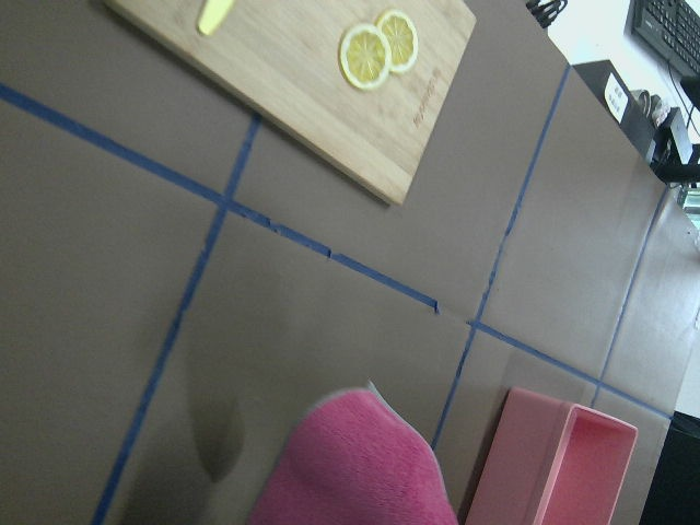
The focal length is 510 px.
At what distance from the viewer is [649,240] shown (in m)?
0.983

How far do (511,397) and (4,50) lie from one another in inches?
28.16

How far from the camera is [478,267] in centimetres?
68.3

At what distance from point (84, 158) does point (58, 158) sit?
0.018m

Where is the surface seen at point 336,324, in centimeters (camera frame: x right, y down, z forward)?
(-1.6, 6.4, 55.4)

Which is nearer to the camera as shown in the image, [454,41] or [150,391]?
[150,391]

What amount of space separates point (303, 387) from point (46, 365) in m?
0.243

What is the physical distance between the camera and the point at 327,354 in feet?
1.815

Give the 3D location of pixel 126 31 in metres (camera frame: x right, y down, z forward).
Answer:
(-0.172, -0.180, 0.389)

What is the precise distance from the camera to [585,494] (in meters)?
0.847

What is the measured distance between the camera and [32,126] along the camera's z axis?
36.3cm

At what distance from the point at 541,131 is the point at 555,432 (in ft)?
1.374

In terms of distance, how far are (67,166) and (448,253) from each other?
43.3 centimetres

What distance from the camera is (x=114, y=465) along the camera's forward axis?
0.434 metres

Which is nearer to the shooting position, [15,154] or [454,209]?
[15,154]

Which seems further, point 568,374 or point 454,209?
point 568,374

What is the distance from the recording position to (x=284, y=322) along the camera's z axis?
1.688 feet

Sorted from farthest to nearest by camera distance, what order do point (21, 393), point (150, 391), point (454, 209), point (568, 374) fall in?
point (568, 374) > point (454, 209) > point (150, 391) > point (21, 393)

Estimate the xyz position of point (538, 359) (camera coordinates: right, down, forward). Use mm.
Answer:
(298, 149, 806)

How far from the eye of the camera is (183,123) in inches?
16.75

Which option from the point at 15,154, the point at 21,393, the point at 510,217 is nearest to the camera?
the point at 15,154

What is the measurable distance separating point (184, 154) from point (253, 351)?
196 millimetres

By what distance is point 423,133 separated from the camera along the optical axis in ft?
1.869
